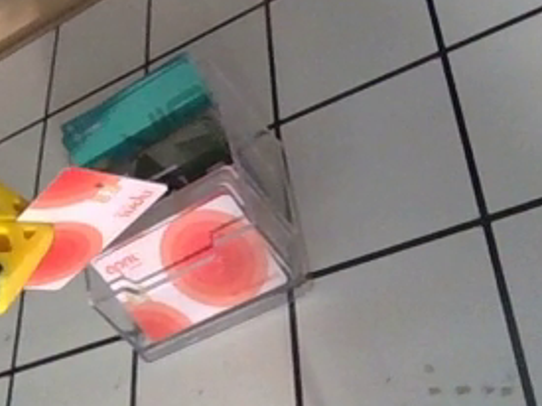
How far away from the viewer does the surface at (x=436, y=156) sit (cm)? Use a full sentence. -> The surface at (x=436, y=156) is at a depth of 37.7 cm.
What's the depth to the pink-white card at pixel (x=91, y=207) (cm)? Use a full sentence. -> By my estimate, the pink-white card at pixel (x=91, y=207) is 31.3 cm from the camera.
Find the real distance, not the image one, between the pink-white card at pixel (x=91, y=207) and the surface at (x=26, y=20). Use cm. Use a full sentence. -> Between the pink-white card at pixel (x=91, y=207) and the surface at (x=26, y=20), the distance is 42.3 cm.
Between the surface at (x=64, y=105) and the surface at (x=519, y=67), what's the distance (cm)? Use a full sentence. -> The surface at (x=64, y=105) and the surface at (x=519, y=67) sit about 34.0 cm from each other.
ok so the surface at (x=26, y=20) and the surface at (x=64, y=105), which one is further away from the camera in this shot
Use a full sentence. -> Depth comparison of the surface at (x=26, y=20) and the surface at (x=64, y=105): the farther is the surface at (x=26, y=20).
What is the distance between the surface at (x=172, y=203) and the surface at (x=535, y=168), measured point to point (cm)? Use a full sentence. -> The vector from the surface at (x=172, y=203) to the surface at (x=535, y=168) has a length of 16.7 cm.
